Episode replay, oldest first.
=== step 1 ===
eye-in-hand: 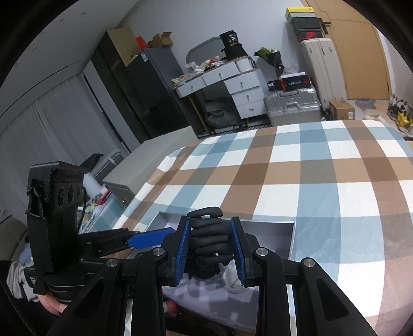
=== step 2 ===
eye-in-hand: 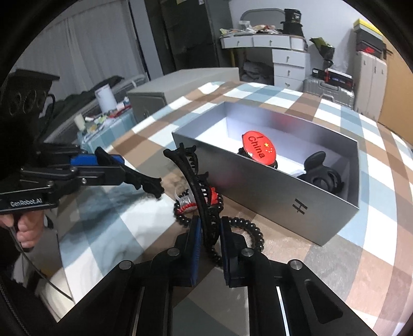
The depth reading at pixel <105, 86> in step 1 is 2.0 metres.
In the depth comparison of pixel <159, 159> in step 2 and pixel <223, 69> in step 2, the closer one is pixel <159, 159> in step 2.
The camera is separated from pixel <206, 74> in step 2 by 0.5 metres.
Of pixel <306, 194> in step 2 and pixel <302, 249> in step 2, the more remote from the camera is pixel <302, 249> in step 2.
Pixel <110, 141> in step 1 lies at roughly 2.8 metres from the camera.
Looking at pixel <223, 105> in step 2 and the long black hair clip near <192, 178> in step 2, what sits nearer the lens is the long black hair clip near <192, 178> in step 2.
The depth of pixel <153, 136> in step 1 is 2.4 metres.
